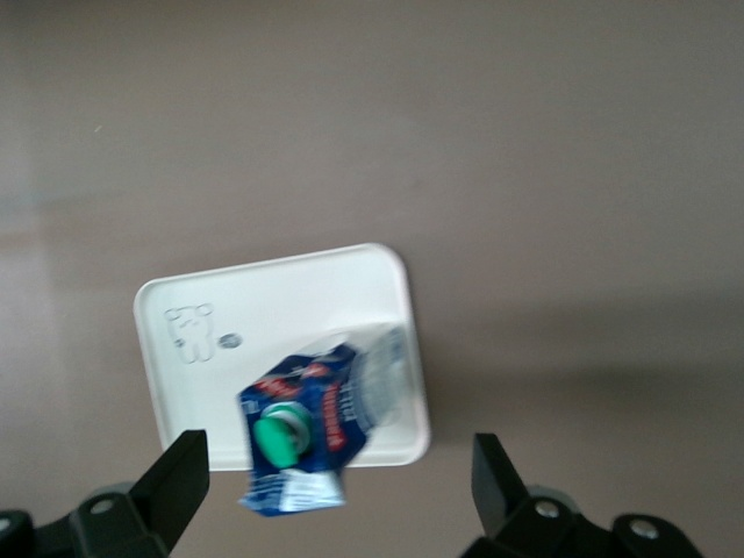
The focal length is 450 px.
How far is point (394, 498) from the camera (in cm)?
45.4
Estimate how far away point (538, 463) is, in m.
0.414
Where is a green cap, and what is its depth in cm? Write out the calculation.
Location: (283, 429)
Opposite edges: (281, 403), (281, 467)
Size in pixels = 467 − 403 = 64 px
True size ≈ 3.6 cm
Distance = focal length × true size / size in pixels = 450 × 3.6 / 64 = 25.3 cm
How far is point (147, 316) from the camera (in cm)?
50.2
